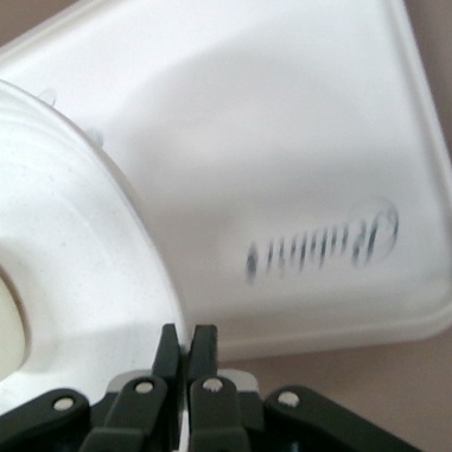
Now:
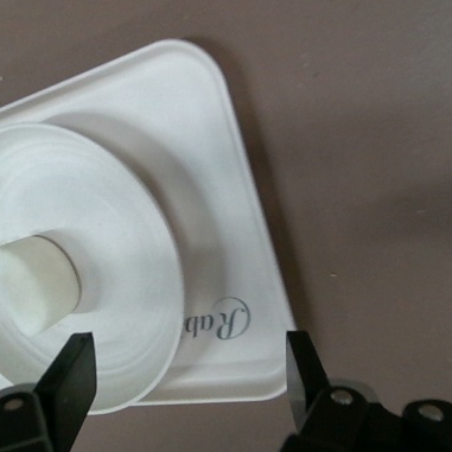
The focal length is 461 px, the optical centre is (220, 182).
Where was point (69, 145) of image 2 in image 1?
[169, 32]
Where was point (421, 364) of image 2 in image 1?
out of view
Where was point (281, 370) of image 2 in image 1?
[441, 289]
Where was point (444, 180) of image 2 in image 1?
out of view
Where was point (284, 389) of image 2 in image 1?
[446, 312]
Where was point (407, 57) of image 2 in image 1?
out of view
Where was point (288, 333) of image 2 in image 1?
on the gripper
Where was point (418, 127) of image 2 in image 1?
out of view
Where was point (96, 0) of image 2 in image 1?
out of view
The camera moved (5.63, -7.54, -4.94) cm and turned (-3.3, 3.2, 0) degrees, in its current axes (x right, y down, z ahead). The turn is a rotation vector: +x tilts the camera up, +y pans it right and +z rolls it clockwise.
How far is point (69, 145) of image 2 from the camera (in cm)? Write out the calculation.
In image 1: (169, 32)
Lens distortion: small
With the camera's turn undone = (169, 32) rotated by (3.3, -3.2, 0) degrees = (141, 1)
Parallax in y = 1 − 145 = -144 px
Pixels from centre = 1 − 182 = -181 px
Depth = (focal length × move down − pixels from centre × move ahead) ÷ parallax = (461 × (-7.54) − (-181) × (-4.94)) ÷ (-144) = (-3475.94 − 894.14) ÷ (-144) = -4370.08 ÷ (-144) = 30.3 cm
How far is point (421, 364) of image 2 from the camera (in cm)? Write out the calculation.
In image 1: out of view, so can't triangulate
Depth by eye ≈ 24.9 cm
